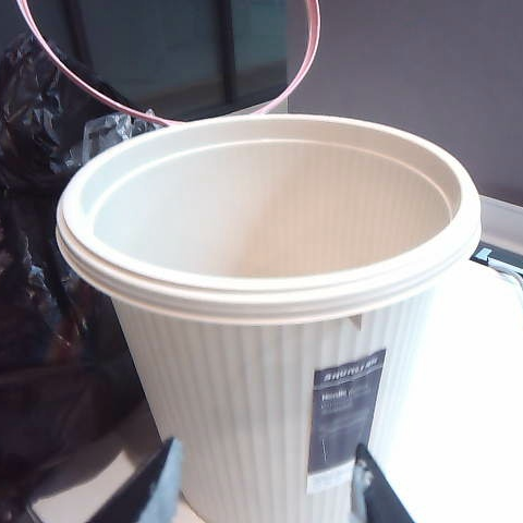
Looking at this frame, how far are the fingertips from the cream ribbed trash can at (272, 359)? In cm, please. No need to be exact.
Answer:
It's 14 cm.
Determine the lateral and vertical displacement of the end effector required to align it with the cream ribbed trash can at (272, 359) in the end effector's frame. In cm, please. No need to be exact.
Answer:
It's 1 cm left and 8 cm down in the gripper's frame.
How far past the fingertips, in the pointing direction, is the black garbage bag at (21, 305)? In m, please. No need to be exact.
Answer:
The black garbage bag at (21, 305): 0.22 m.
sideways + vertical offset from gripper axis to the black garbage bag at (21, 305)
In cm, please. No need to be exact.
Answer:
Aligning the claw with the black garbage bag at (21, 305) in the gripper frame takes 20 cm left and 13 cm down.
